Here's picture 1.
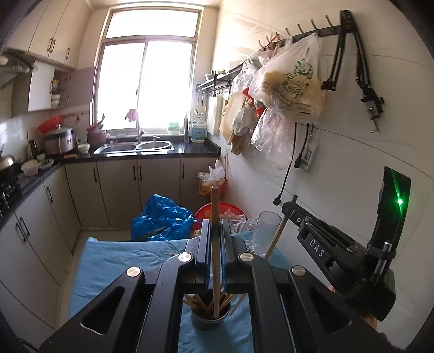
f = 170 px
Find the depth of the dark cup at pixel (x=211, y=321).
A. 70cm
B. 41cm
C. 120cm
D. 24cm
D
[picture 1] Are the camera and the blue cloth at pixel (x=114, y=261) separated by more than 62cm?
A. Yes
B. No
B
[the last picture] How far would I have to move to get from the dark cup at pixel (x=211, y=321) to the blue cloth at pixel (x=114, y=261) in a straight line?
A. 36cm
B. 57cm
A
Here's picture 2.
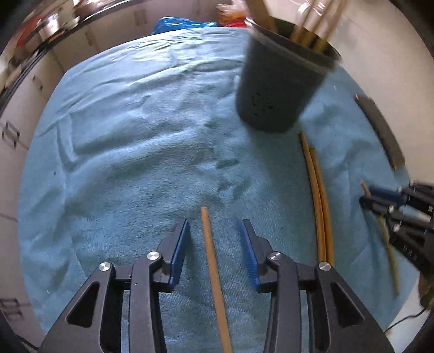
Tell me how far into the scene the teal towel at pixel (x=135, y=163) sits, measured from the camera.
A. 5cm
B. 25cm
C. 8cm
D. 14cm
D
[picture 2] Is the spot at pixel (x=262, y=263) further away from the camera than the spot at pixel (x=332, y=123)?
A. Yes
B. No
B
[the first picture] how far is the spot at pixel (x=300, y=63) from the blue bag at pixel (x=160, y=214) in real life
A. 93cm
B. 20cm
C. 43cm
A
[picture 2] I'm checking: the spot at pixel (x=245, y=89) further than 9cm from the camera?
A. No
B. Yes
B
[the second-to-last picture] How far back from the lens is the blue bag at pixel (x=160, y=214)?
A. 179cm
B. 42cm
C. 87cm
C
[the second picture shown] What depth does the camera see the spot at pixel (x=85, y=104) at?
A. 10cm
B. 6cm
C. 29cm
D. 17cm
D
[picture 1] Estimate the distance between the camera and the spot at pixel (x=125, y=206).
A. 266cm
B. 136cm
B
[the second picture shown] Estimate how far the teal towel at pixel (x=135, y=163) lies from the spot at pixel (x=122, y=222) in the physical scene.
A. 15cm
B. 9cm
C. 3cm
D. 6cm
D
